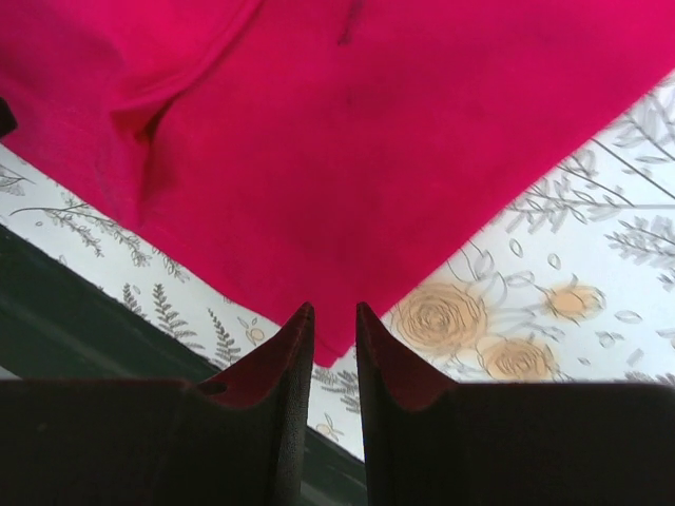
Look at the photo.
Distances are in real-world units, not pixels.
distant one of point (211, 69), point (30, 169): point (30, 169)
Euclidean distance point (211, 69) to point (30, 169): 11 cm
point (156, 211) camera depth: 18 cm
depth at point (581, 246): 15 cm
point (319, 304) depth: 19 cm
point (16, 97) distance from viewpoint: 17 cm
point (314, 419) depth from viewpoint: 24 cm
